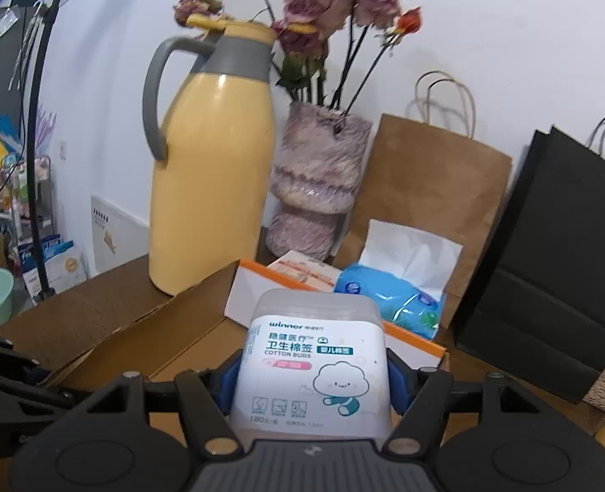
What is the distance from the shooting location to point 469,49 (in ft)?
1.203

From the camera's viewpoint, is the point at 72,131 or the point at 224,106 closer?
the point at 224,106

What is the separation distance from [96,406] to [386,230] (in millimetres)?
393

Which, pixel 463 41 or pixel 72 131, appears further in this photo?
pixel 72 131

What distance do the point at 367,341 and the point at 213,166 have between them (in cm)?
24.1

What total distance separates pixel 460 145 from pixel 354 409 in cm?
40.4

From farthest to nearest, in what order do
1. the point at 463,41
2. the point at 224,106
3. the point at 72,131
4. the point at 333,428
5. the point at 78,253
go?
the point at 78,253
the point at 72,131
the point at 463,41
the point at 224,106
the point at 333,428

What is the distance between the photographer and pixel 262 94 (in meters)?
0.301

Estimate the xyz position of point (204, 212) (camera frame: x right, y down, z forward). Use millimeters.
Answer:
(-100, -36, 309)

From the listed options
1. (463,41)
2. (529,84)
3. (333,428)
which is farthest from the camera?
(463,41)

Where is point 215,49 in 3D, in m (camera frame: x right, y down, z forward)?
(-0.089, -0.203, 0.263)

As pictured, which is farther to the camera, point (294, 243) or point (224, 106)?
point (294, 243)

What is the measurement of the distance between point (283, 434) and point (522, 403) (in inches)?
2.89

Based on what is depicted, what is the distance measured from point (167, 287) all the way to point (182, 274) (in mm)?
29

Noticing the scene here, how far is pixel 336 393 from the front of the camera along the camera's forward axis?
0.313 ft

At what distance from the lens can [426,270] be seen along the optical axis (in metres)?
0.372

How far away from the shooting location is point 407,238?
0.392m

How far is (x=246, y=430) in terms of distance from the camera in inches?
3.37

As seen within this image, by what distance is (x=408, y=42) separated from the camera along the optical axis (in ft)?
1.343

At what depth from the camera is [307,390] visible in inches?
3.79

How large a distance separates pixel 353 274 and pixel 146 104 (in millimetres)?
299

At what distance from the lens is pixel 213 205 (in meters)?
0.310

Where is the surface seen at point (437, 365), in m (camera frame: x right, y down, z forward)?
(0.123, 0.107, 0.250)
